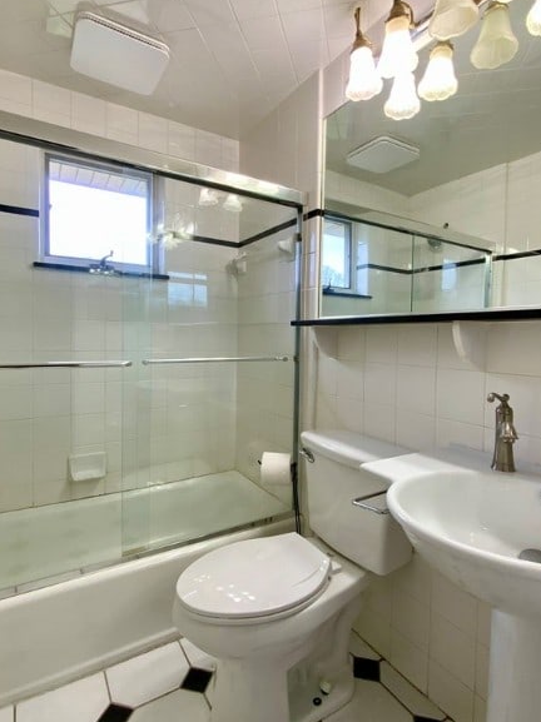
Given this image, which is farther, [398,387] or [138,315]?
[138,315]

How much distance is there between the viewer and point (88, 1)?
131 cm

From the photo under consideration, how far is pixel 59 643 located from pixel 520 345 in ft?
5.52

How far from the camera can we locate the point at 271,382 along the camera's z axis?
77.2 inches

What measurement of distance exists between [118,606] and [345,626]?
2.59 ft

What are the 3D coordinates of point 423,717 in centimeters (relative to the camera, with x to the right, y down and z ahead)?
(47, 107, 116)

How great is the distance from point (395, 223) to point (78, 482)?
1.92m

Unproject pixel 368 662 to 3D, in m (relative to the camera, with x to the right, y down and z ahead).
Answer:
(0.35, 1.07, 1.36)

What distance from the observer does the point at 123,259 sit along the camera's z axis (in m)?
1.90

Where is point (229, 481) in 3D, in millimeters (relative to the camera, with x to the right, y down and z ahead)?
(-218, 654, 2091)

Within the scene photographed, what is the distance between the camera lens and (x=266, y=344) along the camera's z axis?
1982 millimetres

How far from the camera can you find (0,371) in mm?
1807

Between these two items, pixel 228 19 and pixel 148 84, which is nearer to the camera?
pixel 228 19

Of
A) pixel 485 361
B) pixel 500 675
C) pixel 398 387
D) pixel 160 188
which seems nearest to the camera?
pixel 500 675

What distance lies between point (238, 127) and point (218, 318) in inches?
43.9

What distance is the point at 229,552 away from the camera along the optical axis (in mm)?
1246

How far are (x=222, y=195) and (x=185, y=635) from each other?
5.58 feet

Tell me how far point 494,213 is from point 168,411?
1621 mm

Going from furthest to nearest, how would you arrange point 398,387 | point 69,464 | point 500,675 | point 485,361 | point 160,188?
point 69,464 > point 160,188 > point 398,387 > point 485,361 > point 500,675

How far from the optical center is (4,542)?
65.9 inches

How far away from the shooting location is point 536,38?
92 centimetres

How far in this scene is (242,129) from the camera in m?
2.15

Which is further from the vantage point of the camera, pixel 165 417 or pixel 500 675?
pixel 165 417
